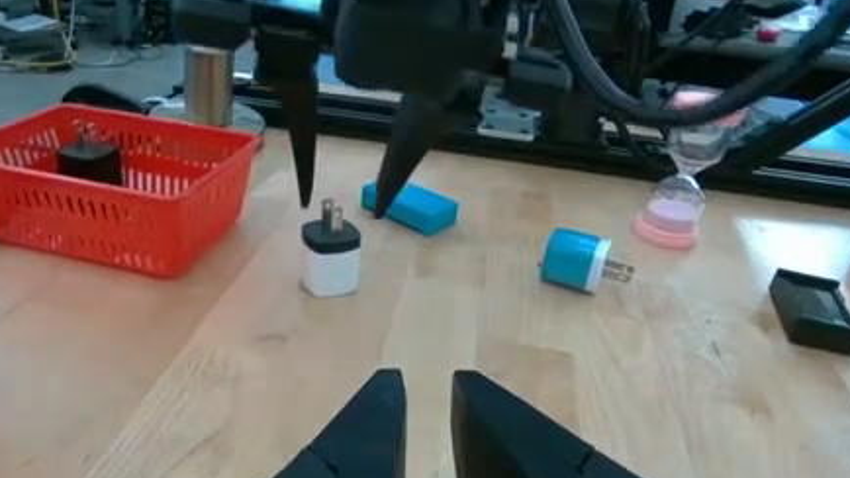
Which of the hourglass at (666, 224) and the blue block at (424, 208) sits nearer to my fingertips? the blue block
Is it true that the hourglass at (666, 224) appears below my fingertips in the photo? no
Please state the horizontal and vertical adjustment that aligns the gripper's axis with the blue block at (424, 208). right 2.8 cm / down 4.4 cm
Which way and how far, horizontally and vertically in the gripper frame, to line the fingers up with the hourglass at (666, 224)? right 19.7 cm / down 5.7 cm
